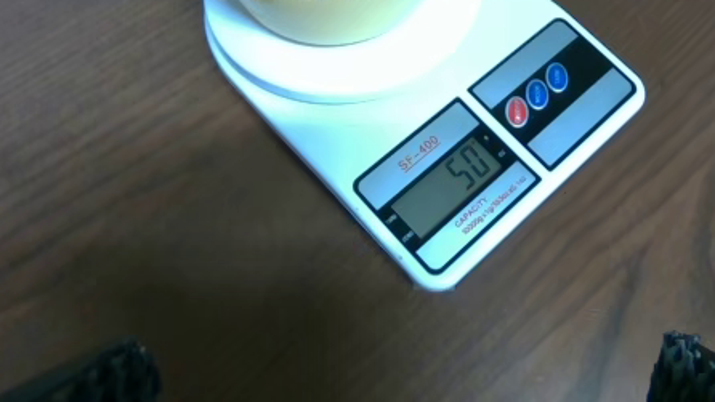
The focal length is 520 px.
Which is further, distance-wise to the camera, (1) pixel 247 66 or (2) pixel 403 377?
(1) pixel 247 66

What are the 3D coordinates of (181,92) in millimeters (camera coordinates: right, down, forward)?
(-93, -58, 286)

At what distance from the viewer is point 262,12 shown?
221mm

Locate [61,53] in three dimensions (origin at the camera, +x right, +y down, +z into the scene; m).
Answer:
(-0.164, -0.083, 0.304)

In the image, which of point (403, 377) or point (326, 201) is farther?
point (326, 201)

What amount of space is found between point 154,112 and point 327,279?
0.131 meters

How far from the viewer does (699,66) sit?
261 mm

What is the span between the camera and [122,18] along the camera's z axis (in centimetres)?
31.1

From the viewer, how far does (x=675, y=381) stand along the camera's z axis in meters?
0.084

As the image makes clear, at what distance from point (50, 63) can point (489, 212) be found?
0.832 ft

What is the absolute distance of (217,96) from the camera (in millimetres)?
282

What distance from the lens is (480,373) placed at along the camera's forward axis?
21.4 centimetres

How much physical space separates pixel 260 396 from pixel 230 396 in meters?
0.013

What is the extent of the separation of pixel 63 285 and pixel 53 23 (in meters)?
0.161

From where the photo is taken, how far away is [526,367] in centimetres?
21.2

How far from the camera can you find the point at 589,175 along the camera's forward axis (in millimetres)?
243

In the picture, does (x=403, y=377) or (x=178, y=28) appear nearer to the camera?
(x=403, y=377)

